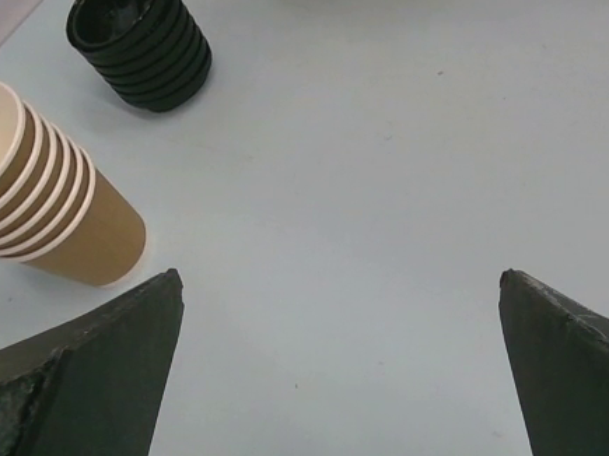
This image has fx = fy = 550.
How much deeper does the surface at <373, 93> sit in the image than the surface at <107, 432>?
0.323 metres.
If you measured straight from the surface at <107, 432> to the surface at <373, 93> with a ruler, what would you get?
0.366 metres.
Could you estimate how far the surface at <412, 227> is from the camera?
0.371 metres.
